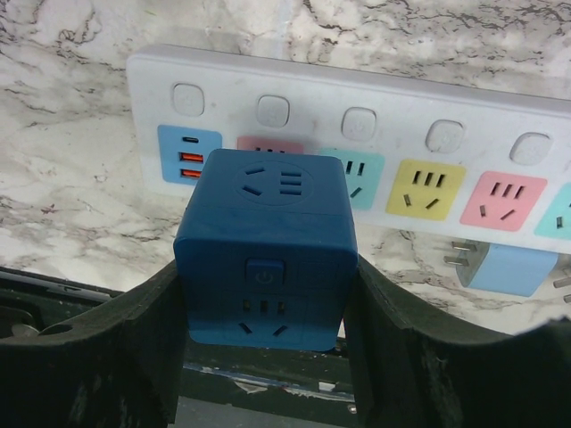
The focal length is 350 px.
Prompt: Please provide the camera-relative position of the dark blue cube adapter as an (x, y, z) triple in centimetres, using the convention x right, y down, z forward.
Response: (-0.7, 1.2, 11.4)

Prompt: In the camera's frame, with x right, y down, z forward, what is the (x, y, z) position of the white power strip in centimetres?
Response: (7.8, -2.8, 17.5)

